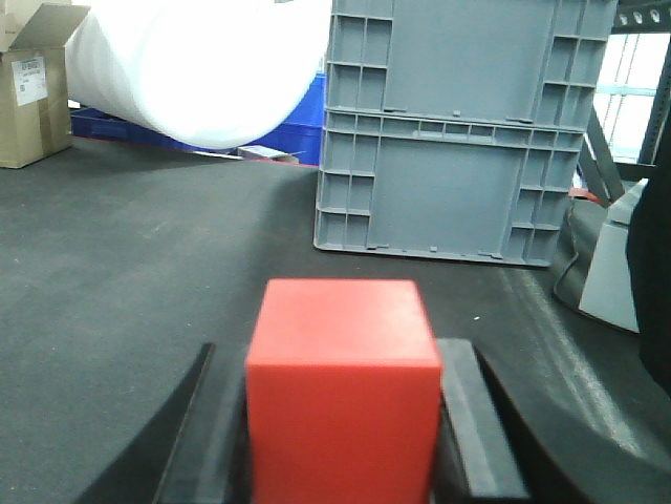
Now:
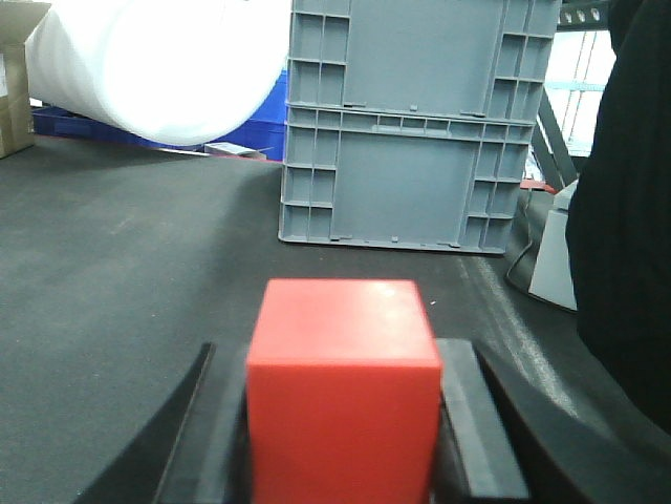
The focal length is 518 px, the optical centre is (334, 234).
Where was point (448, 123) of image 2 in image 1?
[493, 129]
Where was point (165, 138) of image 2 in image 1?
[199, 141]
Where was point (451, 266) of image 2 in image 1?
[494, 278]
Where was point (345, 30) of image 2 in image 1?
[387, 33]
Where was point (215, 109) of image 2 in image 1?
[249, 113]
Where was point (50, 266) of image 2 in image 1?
[86, 270]
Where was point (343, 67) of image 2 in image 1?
[384, 71]
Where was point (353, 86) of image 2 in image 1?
[395, 91]
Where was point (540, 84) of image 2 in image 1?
[592, 89]
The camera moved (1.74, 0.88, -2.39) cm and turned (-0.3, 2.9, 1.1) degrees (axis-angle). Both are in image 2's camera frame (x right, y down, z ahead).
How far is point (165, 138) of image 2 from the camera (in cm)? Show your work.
Same point in image 1: (199, 141)
Lens distortion: small
With the camera's turn undone = (199, 141) rotated by (0.3, -2.9, -1.1) degrees = (169, 140)
Shift in x = 169 - 165 = 4 px, too small to triangulate
Estimated depth ~ 127.8 cm
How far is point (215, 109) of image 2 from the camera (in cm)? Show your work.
Same point in image 1: (249, 113)
Lens distortion: small
With the camera's turn undone = (249, 113) rotated by (0.3, -2.9, -1.1) degrees = (219, 111)
Shift in x = 219 - 215 = 4 px, too small to triangulate
Estimated depth ~ 134.8 cm
